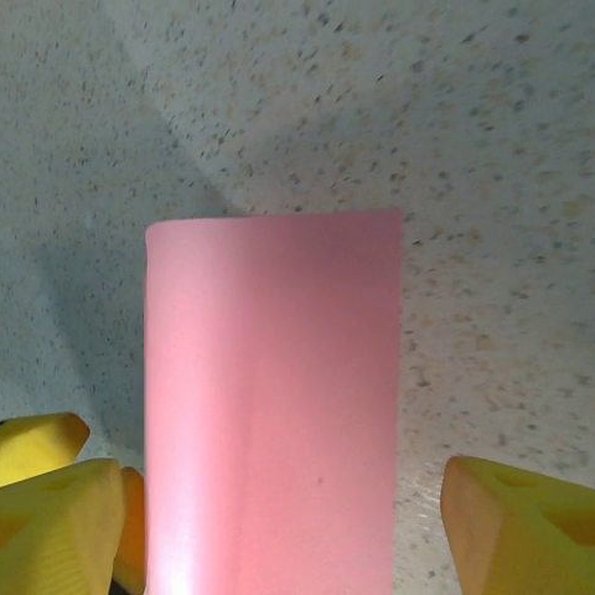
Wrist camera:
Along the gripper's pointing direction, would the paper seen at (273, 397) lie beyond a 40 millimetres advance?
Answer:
Yes
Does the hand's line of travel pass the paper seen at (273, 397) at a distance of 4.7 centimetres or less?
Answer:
Yes
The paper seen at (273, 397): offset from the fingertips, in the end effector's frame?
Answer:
2 millimetres to the left, 35 millimetres down, 72 millimetres forward
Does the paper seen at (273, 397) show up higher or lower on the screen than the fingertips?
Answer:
Higher
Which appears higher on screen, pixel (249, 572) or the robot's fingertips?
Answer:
The robot's fingertips
